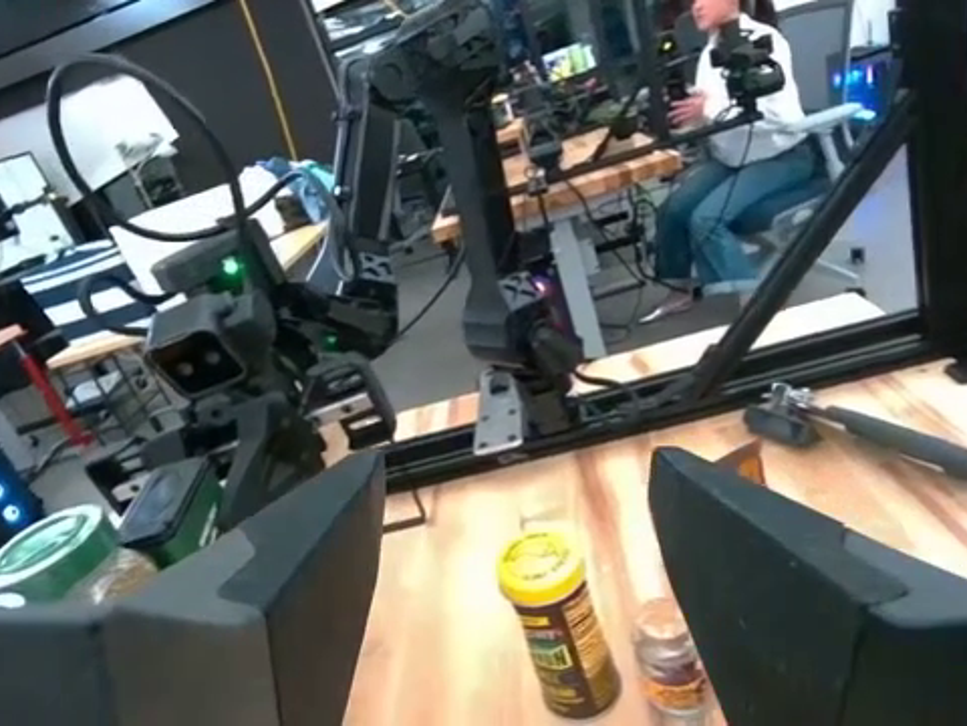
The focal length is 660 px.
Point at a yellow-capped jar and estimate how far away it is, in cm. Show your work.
Location: (548, 618)
Endpoints: (525, 633), (594, 611)
Size in the image = √((594 - 525)² + (633 - 611)²) = 72 px
Real size ≈ 4.1 cm
Distance = focal length · real size / size in the image = 660 · 4.1 / 72 = 37.6 cm
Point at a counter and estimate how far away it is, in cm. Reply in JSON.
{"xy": [947, 535], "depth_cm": 41.8}
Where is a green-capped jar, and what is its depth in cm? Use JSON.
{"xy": [43, 555], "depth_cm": 22.8}
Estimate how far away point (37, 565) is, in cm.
22.3
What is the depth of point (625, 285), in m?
3.077
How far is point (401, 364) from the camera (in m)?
3.360
